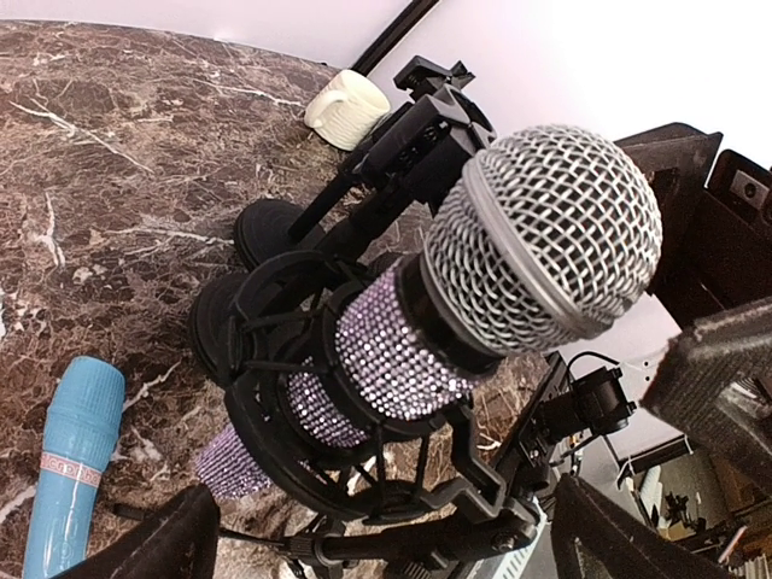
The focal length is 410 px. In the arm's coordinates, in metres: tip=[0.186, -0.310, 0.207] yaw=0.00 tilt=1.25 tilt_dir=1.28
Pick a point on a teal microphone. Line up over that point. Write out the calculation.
Teal microphone: at (87, 404)
Going straight down, the gripper lands at: (337, 520)
Error right in the image: about -0.076 m
Error up in the image: about 0.054 m
Image right, in the arm's axes = (cos(yaw), sin(yaw)) = (cos(0.00), sin(0.00)) = (1.000, 0.000)
Image up, in the arm's axes = (-sin(yaw), cos(yaw)) = (0.000, 1.000)
Move = error right * image right + error up * image up = -0.076 * (1.000, 0.000) + 0.054 * (0.000, 1.000) = (-0.076, 0.054) m
Target = tip + move = (0.186, -0.310) + (-0.076, 0.054) = (0.110, -0.256) m
Length of the move = sqrt((-0.076)^2 + 0.054^2) = 0.093 m
Lined up to begin with (within 0.02 m)? 0.093 >= 0.02, so no
